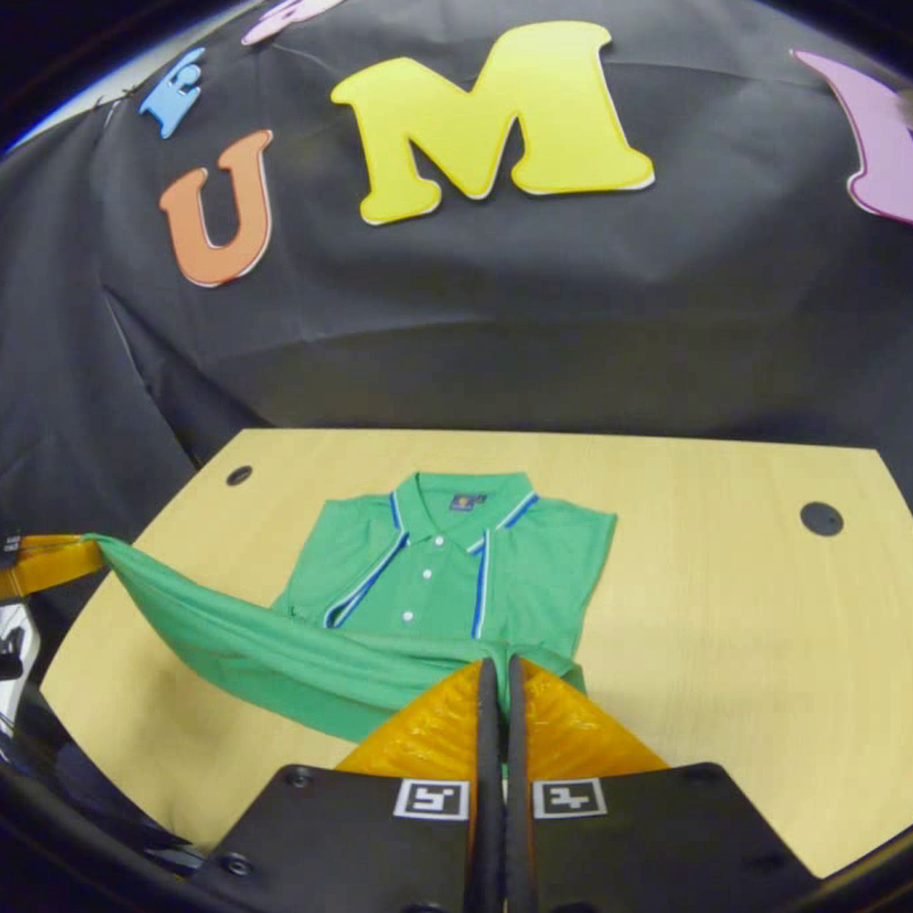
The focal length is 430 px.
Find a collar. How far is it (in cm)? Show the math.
Position in the image: (421, 516)
Edge pixels: (392, 511), (522, 513)
Span in pixels = sqrt((522 - 392)^2 + (513 - 511)^2) = 130 px
Real span ≈ 15.5 cm
Distance = focal length * real span / span in pixels = 430 * 15.5 / 130 = 51.3 cm
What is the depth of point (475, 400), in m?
0.583
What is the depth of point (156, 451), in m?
0.757
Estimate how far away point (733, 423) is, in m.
0.494
